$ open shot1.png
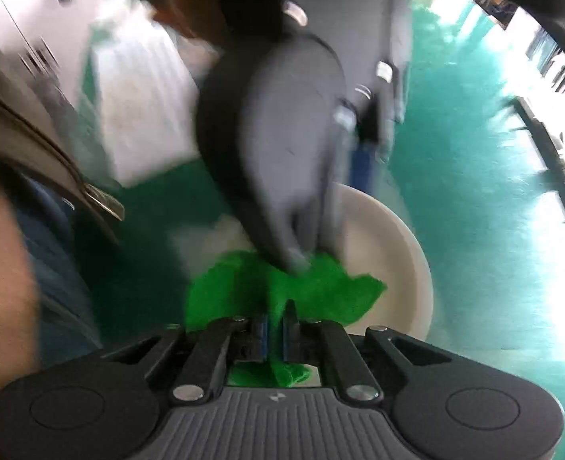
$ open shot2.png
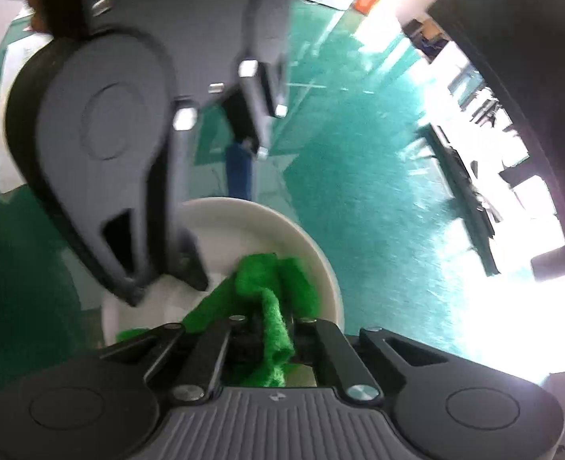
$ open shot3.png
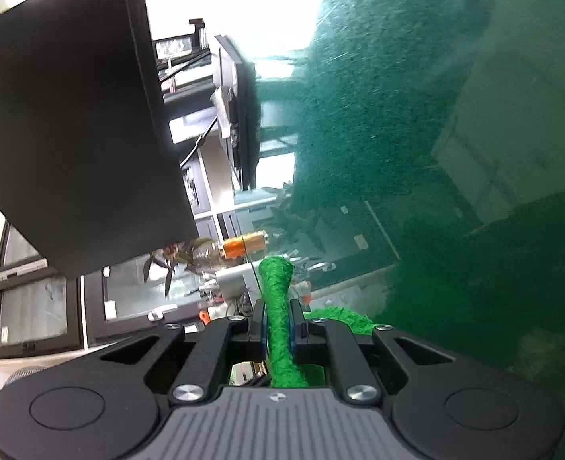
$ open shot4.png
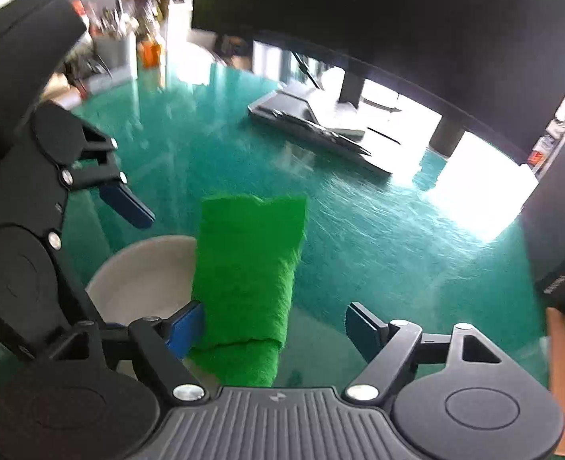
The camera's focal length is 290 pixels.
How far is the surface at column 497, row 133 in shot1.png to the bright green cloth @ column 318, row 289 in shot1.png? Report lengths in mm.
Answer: 271 mm
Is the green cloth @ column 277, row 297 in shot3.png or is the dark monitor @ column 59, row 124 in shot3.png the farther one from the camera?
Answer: The dark monitor
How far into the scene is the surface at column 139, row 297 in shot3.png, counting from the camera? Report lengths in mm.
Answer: 1323 mm
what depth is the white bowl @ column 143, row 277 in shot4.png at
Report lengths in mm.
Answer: 181 mm
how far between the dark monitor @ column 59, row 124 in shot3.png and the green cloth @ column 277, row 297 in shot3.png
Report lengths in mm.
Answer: 363 mm
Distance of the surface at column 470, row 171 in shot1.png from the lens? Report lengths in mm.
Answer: 223 mm
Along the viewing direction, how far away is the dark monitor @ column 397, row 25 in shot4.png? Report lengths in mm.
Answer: 270 mm
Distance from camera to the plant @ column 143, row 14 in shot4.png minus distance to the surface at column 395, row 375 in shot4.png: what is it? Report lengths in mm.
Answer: 427 mm
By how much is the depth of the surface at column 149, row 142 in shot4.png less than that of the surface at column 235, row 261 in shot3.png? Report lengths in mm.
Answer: 473 mm
